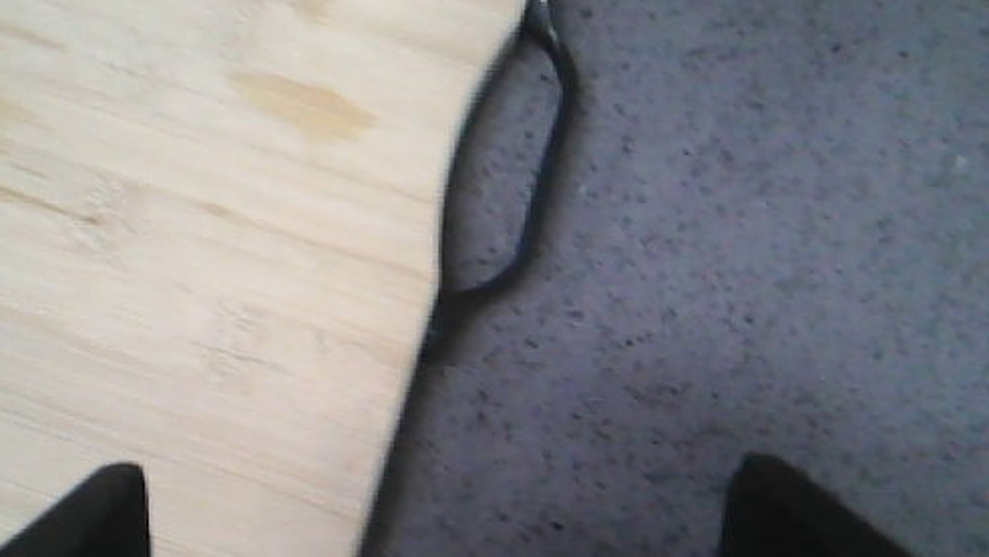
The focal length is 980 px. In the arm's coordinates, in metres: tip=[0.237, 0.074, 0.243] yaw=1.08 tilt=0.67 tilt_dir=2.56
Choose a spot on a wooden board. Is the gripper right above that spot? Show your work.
Wooden board: at (125, 147)
Where the gripper would land: (421, 554)
Error right in the image ≈ -0.072 m
Error up in the image ≈ 0.100 m
Image right, in the arm's axes = (cos(yaw), sin(yaw)) = (cos(1.08), sin(1.08)) = (0.471, 0.882)
Image up, in the arm's axes = (-sin(yaw), cos(yaw)) = (-0.882, 0.471)
Move = error right · image right + error up · image up = -0.072 · (0.471, 0.882) + 0.100 · (-0.882, 0.471) = (-0.122, -0.016) m
Goal = tip + move = (0.237, 0.074) + (-0.122, -0.016) = (0.115, 0.058) m
Distance to move = √((-0.122)² + (-0.016)²) = 0.123 m
Lined up (within 0.02 m)? 0.123 ≥ 0.02, so no
